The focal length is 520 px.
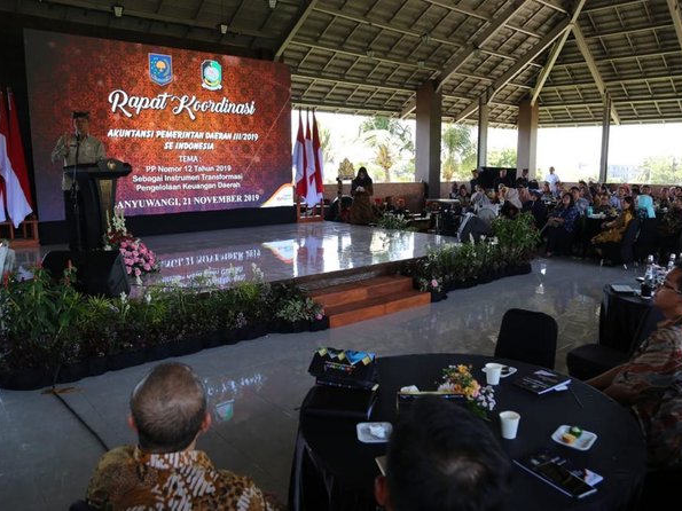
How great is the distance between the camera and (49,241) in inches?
332

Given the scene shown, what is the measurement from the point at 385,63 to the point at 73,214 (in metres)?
10.3

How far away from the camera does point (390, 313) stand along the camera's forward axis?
5700 millimetres

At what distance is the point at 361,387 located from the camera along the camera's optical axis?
2.07 metres

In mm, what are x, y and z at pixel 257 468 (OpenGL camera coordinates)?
(-431, -1094, -2674)

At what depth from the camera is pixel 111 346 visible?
4006 millimetres

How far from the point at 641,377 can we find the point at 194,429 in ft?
5.98

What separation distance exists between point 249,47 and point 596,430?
1066 cm

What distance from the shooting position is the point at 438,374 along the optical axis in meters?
2.30

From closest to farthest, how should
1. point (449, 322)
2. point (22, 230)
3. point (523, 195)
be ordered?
point (449, 322) < point (22, 230) < point (523, 195)

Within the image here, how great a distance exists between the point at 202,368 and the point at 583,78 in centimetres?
1677

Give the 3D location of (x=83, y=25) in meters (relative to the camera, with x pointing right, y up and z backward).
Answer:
(-4.35, 3.88, -8.79)

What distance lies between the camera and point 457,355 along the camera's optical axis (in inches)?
98.8

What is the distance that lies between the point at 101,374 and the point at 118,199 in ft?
18.7

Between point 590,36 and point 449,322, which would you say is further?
point 590,36

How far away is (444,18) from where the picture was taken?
41.8 ft

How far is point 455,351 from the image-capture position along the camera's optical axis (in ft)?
14.8

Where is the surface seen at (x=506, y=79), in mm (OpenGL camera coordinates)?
(5065, 5398, -15902)

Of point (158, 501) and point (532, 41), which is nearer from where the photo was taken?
point (158, 501)

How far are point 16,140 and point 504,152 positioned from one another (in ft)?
75.5

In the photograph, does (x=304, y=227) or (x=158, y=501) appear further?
(x=304, y=227)

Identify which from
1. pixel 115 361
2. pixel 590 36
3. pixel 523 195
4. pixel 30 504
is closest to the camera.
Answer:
pixel 30 504

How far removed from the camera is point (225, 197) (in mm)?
10247
